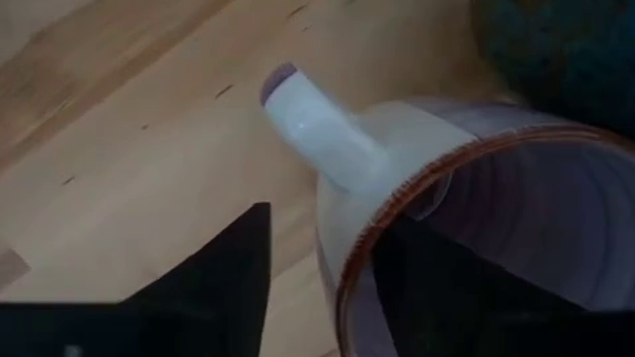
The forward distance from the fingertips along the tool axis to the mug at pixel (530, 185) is 2.6 cm.
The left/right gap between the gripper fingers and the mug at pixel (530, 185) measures 6.6 cm to the right.
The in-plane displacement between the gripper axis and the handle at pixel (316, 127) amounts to 0.3 cm to the left and 2.7 cm up.
